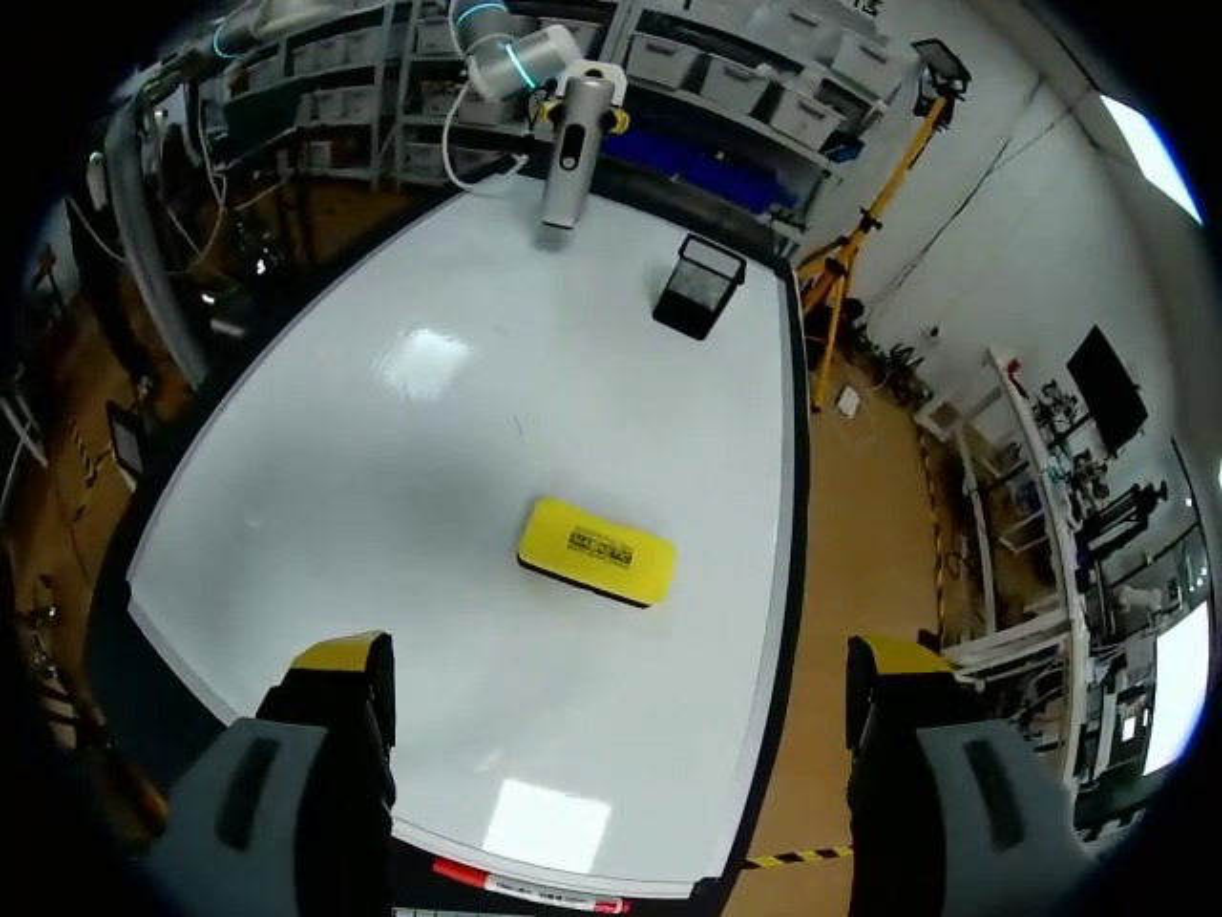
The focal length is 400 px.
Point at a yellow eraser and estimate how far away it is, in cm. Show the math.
Position in the image: (617, 562)
Opposite edges: (525, 527), (668, 579)
Span in the image = √((668 - 525)² + (579 - 527)²) = 152 px
Actual span ≈ 11.0 cm
Distance = focal length × actual span / span in the image = 400 × 11.0 / 152 = 28.9 cm
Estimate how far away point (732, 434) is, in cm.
40.7
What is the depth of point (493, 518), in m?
0.295
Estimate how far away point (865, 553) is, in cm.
141.8
